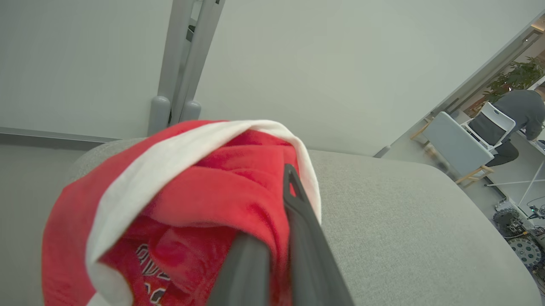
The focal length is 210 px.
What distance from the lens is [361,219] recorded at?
0.335 m

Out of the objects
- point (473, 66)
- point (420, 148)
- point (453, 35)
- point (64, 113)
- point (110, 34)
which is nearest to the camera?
point (110, 34)

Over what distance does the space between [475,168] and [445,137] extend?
34.4cm

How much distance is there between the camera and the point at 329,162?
42.0 centimetres

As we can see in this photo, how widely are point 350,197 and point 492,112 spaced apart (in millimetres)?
2401

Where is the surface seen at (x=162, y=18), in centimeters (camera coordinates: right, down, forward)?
(-20.8, -28.2, 37.9)

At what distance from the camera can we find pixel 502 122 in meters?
1.715

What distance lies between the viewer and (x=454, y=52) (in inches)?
24.48

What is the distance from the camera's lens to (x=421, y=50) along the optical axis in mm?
583

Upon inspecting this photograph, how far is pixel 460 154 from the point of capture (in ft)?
5.298

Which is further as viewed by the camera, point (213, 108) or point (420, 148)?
point (420, 148)

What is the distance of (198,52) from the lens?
448 millimetres

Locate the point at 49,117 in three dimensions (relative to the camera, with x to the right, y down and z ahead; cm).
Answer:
(-50.9, -11.6, 44.4)

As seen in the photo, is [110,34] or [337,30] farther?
[337,30]

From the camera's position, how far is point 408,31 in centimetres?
52.5

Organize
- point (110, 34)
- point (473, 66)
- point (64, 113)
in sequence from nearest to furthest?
point (110, 34) < point (64, 113) < point (473, 66)

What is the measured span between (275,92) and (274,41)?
0.137 m

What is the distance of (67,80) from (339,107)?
2.302 feet

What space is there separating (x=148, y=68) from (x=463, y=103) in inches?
149.59

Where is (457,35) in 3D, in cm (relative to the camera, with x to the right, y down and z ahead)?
(53.4, -38.5, 57.2)

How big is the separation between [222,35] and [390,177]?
502 millimetres

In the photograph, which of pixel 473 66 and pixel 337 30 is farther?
pixel 473 66

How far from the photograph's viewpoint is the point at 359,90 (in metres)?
0.647
